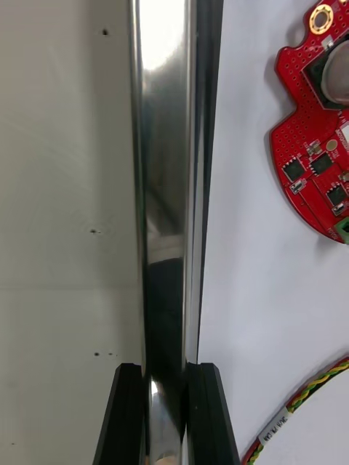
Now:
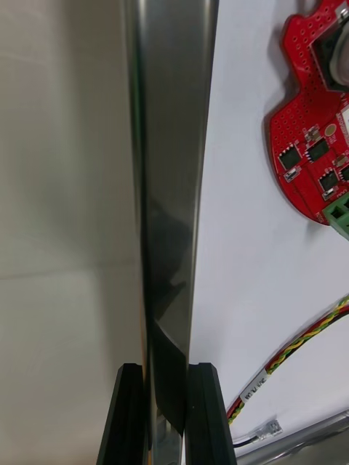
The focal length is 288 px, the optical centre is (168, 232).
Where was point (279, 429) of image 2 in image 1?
out of view
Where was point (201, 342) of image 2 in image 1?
out of view
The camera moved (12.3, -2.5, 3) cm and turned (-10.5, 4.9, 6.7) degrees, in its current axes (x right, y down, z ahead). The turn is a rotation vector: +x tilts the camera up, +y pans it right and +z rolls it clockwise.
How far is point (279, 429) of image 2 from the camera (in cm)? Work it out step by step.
Same point in image 1: out of view, so can't triangulate
Depth by eye: about 25.6 cm
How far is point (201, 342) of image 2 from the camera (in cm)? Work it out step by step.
Same point in image 1: out of view, so can't triangulate
Depth by eye: about 15.9 cm
